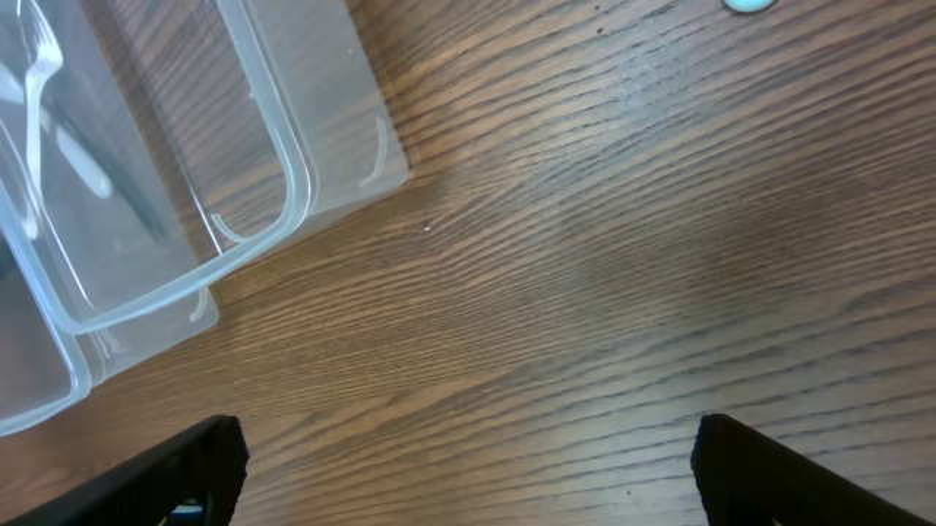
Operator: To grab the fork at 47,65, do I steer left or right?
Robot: Left
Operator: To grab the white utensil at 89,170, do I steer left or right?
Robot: Left
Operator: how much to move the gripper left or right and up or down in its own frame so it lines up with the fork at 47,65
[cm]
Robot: 31.2cm to the left and 5.9cm up
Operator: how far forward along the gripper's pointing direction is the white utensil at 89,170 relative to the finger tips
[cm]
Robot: 28.1cm
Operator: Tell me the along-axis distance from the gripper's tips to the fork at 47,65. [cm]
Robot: 30.6cm
